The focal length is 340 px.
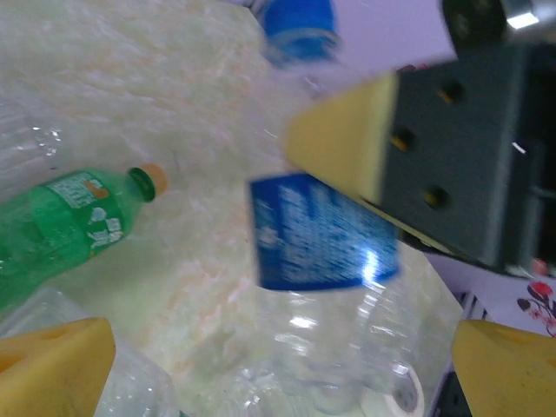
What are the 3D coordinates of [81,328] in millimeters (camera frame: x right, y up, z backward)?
(-47, -29, -80)

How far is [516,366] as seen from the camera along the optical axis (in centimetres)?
6.8

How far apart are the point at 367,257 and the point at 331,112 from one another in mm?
51

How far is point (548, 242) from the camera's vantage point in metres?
0.105

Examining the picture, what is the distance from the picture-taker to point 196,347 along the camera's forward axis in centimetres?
28.2

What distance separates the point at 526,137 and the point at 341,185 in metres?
0.050

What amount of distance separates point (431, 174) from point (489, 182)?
0.014 m

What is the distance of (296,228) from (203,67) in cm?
43.9

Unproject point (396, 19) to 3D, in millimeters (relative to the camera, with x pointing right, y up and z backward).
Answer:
(207, 330, -591)

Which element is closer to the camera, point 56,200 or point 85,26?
point 56,200

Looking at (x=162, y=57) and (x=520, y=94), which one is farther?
(x=162, y=57)

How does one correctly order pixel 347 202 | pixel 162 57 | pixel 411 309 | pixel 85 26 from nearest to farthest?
pixel 347 202 → pixel 85 26 → pixel 162 57 → pixel 411 309

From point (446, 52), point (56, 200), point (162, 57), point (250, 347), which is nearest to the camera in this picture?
point (56, 200)

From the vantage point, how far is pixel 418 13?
57.0 centimetres

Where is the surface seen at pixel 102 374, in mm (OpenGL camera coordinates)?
(-46, -44, -88)

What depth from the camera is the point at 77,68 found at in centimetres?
35.2

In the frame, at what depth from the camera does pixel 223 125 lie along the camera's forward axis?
0.448 m

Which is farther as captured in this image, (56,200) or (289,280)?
(56,200)

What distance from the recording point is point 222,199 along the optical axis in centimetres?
38.3

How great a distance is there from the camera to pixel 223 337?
301 mm

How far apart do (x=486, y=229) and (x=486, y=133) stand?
24 mm

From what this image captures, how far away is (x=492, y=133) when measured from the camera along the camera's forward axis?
0.084 meters

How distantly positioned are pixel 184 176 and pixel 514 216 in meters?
0.323
